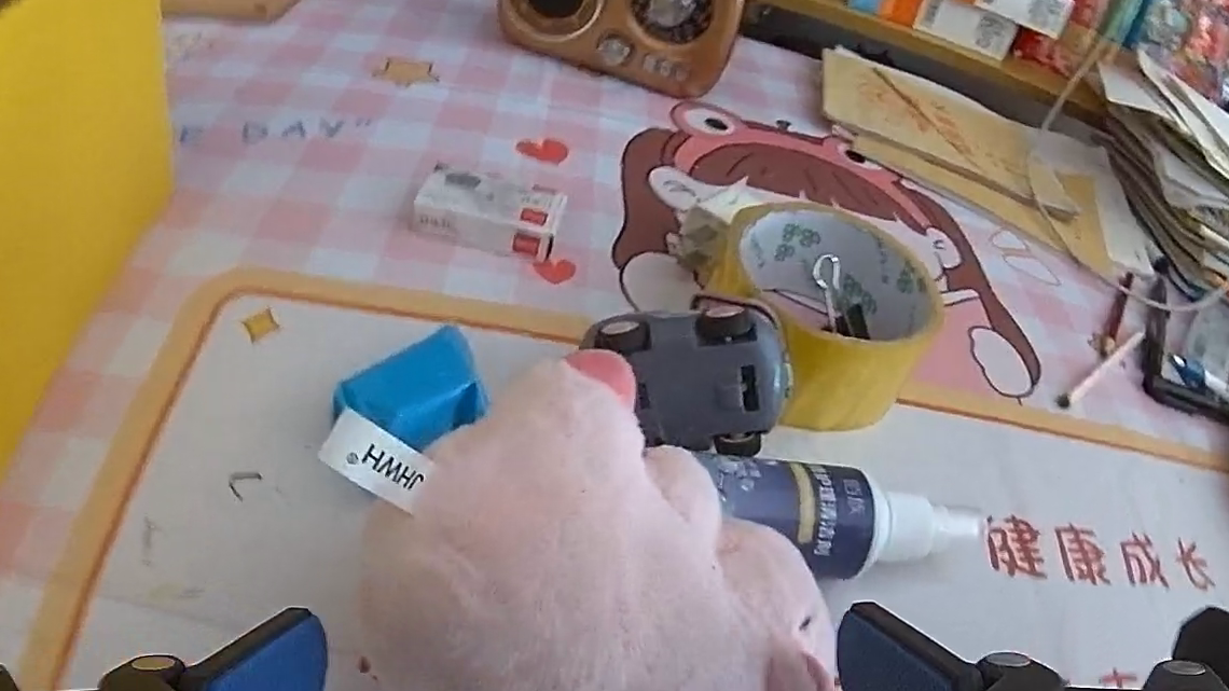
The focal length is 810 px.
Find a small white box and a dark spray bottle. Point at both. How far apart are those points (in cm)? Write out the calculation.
Small white box: pixel (488, 211), depth ≈ 29.4 cm
Dark spray bottle: pixel (812, 522), depth ≈ 20.8 cm
Gap across the image ≈ 14.3 cm
Depth gap = 29.4 - 20.8 = 8.6 cm
Distance = √(gap across the image² + depth gap²) = √(14.3² + 8.6²) = 16.7 cm
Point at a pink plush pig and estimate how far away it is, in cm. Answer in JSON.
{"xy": [564, 592], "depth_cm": 13.5}
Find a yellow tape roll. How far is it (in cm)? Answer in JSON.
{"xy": [844, 376], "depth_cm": 25.5}
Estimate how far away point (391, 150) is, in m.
0.338
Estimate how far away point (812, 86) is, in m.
0.492
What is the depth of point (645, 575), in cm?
14.3
